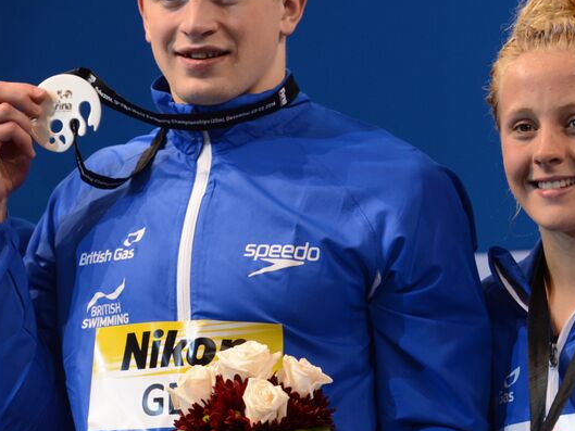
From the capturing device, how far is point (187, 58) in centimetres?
597

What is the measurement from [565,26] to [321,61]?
421 cm

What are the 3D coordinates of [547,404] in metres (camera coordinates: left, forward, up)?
(-0.42, 5.84, -0.31)

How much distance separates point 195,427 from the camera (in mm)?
5025

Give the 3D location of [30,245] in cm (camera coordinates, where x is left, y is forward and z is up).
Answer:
(46, 641, -5)

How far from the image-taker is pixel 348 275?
5.75m

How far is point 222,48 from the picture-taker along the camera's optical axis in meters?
5.96

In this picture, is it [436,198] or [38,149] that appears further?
[38,149]

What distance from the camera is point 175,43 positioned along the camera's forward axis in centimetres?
597

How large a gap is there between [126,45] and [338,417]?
525 cm

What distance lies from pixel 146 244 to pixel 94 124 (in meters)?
0.36

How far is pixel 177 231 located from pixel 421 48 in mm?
4349

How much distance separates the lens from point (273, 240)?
574 centimetres

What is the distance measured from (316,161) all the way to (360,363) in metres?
0.39

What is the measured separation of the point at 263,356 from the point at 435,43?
5.07 m

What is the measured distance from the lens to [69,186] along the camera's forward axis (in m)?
6.39

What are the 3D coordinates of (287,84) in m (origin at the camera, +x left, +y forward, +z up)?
(0.00, 6.15, 0.23)

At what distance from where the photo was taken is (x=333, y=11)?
10.3 meters

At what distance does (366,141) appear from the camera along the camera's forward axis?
19.9ft

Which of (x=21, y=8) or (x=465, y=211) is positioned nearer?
(x=465, y=211)
